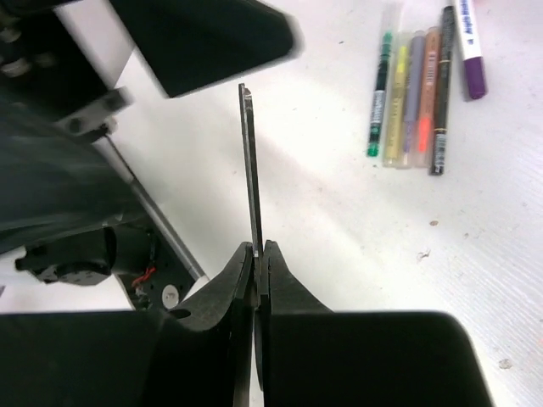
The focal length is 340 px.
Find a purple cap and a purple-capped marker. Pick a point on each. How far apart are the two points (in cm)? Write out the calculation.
Purple cap: pixel (473, 68), depth: about 25.6 cm
Purple-capped marker: pixel (470, 44), depth: about 25.8 cm
Gap across the image: about 2.0 cm
Depth gap = 25.8 - 25.6 = 0.2 cm
Straight-line distance = sqrt(gap across the image^2 + depth gap^2) = sqrt(2.0^2 + 0.2^2) = 2.0 cm
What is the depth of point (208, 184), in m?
0.416
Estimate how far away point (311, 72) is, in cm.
34.9
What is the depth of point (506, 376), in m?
0.231
